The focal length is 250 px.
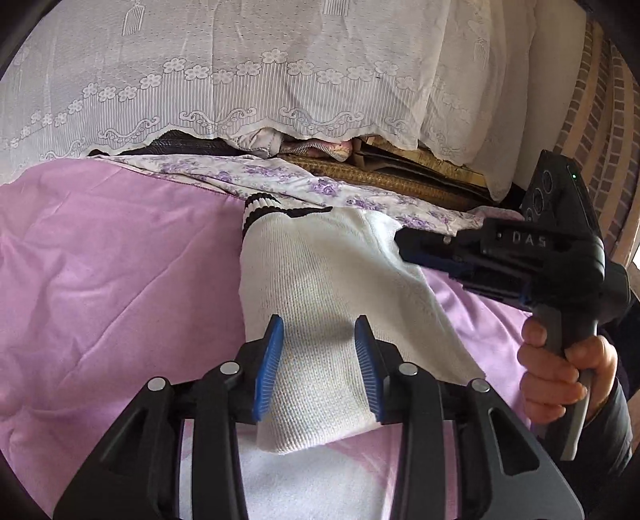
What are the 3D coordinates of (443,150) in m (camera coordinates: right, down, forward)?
(0.311, -0.280, 0.510)

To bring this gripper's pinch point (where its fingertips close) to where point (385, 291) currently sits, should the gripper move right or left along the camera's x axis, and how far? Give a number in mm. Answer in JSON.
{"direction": "right", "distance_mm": 49}

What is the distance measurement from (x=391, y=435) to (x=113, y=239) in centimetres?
32.1

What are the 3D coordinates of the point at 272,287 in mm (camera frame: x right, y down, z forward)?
(-30, 16, 157)

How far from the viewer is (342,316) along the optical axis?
0.15m

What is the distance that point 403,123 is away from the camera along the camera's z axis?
43.9 centimetres

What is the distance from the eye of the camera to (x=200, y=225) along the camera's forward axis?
268mm

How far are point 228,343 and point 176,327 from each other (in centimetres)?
4.4

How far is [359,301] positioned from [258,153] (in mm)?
453

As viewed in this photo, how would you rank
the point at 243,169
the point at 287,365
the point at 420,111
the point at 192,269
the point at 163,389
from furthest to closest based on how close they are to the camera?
1. the point at 420,111
2. the point at 243,169
3. the point at 192,269
4. the point at 287,365
5. the point at 163,389

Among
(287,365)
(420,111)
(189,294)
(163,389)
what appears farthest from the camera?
(420,111)

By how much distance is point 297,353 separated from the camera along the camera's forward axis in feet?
0.39

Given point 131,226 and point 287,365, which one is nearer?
point 287,365

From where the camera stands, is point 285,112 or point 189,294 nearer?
point 189,294

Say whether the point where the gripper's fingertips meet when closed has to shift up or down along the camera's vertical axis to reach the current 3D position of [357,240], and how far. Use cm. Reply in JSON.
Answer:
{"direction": "up", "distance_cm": 5.4}

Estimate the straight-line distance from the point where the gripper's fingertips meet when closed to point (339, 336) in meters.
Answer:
0.02

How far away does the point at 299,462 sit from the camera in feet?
0.34

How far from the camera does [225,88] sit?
0.39 metres

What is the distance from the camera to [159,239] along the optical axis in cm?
23.2

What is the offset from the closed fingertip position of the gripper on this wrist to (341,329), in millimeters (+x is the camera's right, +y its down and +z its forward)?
(13, 5, 10)

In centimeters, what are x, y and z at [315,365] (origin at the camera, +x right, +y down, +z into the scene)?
(-0.2, 5.2, 11.8)

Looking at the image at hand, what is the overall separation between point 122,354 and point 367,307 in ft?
0.59

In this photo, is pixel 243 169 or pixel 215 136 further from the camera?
pixel 215 136

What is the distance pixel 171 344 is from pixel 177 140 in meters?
0.49

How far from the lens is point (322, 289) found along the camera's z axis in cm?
15.6

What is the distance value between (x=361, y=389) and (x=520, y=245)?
0.12m

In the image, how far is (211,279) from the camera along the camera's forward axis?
214 mm
